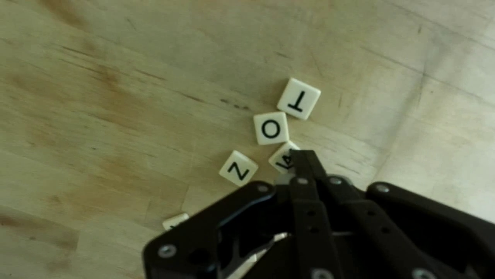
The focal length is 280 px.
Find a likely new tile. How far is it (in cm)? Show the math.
Pixel: (301, 94)
Edge pixels: (291, 115), (306, 83)
Span in pixels = √((306 - 291)² + (115 - 83)²) = 35 px
Physical span ≈ 1.9 cm
Depth = focal length × physical span / span in pixels = 280 × 1.9 / 35 = 15.2 cm
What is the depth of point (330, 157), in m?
0.174
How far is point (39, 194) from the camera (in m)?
0.198
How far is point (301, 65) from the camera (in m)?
0.155
